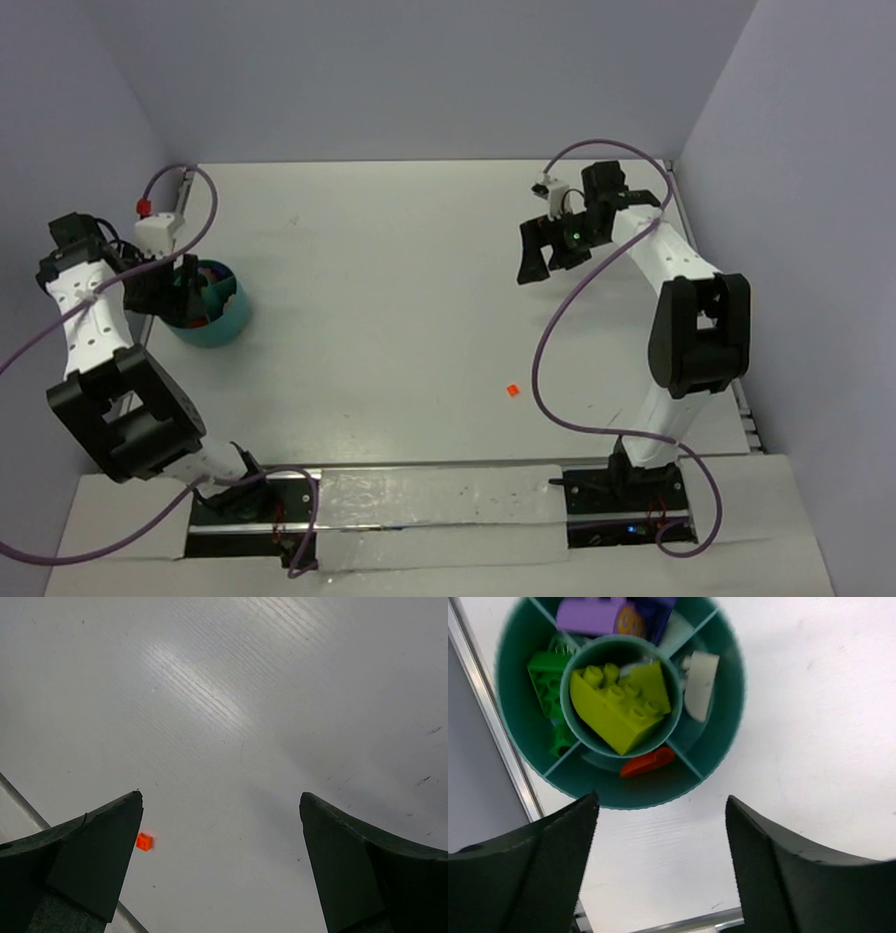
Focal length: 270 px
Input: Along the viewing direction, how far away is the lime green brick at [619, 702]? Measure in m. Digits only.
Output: 0.146
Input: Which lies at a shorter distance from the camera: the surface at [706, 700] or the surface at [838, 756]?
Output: surface at [706, 700]
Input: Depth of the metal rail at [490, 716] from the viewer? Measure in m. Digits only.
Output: 0.269
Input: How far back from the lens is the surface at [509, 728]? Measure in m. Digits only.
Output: 0.168
